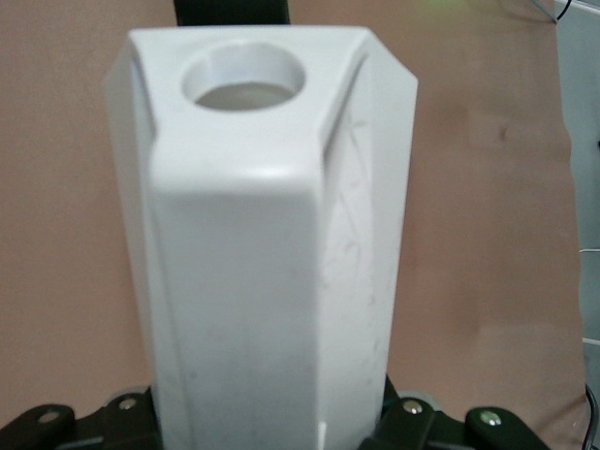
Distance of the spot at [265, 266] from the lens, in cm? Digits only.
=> 8
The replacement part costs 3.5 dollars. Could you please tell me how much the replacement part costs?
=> 3.5 dollars
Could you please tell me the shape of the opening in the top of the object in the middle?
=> The opening is round.
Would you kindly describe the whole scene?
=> A white object with angled, faceted sides fills the middle of the view, with black gripper parts at the lower left and lower right. Behind it is a brownish surface, with a grey area and some dark cable along the right edge.
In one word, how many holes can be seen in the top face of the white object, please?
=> One
